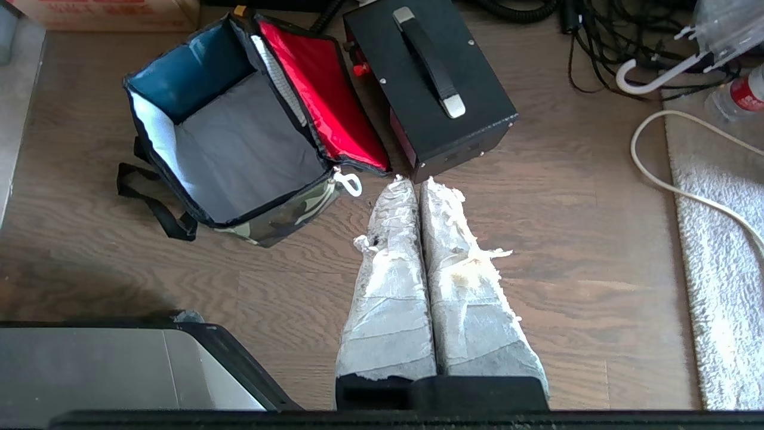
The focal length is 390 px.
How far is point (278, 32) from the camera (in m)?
0.653
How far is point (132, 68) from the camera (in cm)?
75.6
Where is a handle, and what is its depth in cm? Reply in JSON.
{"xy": [409, 27], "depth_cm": 58.4}
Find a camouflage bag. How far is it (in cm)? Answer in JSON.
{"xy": [253, 126], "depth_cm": 71.8}
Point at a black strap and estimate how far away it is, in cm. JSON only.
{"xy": [171, 223], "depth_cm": 67.3}
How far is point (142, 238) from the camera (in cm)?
68.8
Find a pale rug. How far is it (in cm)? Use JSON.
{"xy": [717, 169], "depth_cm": 68.3}
